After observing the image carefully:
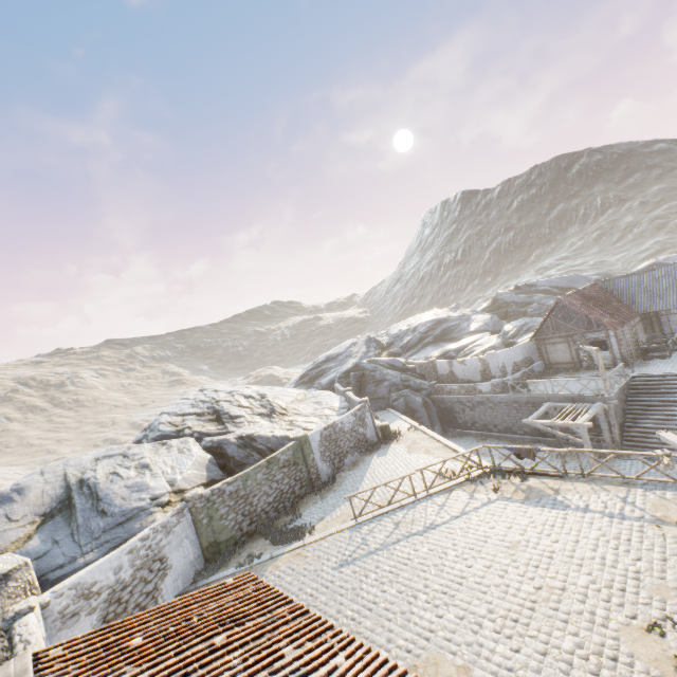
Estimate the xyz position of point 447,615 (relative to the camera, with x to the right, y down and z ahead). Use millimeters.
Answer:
(3025, 7642, 9352)

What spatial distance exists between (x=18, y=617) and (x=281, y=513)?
33.3 ft

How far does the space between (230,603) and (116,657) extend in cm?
213

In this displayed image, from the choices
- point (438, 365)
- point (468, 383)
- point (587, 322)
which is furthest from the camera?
point (438, 365)

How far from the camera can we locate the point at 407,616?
968 centimetres

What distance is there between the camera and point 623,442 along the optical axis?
66.7 feet

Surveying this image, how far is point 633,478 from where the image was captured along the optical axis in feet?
40.5

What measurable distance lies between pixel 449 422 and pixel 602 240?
78.3 metres

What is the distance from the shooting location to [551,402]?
22.5 meters

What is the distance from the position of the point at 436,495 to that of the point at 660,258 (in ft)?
161

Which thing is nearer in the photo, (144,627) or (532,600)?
(144,627)

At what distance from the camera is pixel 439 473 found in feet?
51.4

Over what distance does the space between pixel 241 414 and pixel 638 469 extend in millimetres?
24442

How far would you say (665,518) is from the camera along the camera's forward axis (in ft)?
34.1

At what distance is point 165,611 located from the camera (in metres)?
6.98

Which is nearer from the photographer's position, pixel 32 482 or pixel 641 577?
pixel 641 577

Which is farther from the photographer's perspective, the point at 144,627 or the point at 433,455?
the point at 433,455

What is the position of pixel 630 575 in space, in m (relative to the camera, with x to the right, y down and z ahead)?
(7.72, 6.27, 8.94)

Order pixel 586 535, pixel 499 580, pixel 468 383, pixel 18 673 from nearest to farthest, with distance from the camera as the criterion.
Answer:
pixel 18 673, pixel 499 580, pixel 586 535, pixel 468 383

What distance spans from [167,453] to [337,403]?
14368mm

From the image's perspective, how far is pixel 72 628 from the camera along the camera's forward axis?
10.8 metres

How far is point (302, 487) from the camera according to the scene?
18.8 meters

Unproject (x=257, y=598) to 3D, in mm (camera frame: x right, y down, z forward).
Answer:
(-1764, 5661, 7379)
